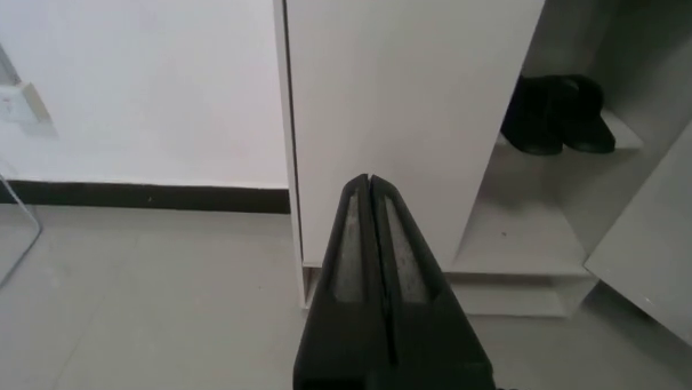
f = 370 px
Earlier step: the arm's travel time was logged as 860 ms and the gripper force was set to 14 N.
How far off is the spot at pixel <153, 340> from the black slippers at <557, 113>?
87 cm.
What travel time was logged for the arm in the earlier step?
The logged travel time was 860 ms.
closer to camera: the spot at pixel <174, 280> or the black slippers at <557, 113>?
The black slippers at <557, 113>.
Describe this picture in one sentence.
A black gripper points toward a white cabinet with one door open, showing a pair of black shoes or slippers on a shelf, with a white wall and a pale floor around it.
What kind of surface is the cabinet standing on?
A pale, smooth indoor floor
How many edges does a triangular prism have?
Nine edges
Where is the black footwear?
On a shelf inside the open cabinet
